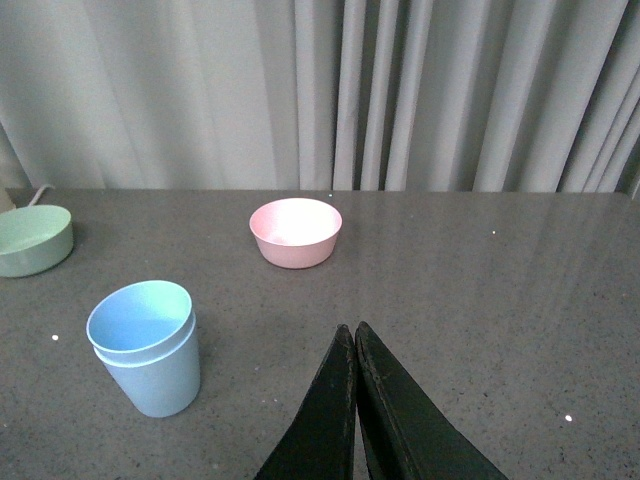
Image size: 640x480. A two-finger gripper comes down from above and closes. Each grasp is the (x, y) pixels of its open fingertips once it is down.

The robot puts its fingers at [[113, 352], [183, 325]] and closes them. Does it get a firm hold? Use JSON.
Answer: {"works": false, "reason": "too_narrow"}

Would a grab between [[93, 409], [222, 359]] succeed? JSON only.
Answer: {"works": false, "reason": "slips"}

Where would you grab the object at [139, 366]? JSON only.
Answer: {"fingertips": [[87, 361], [205, 318]]}

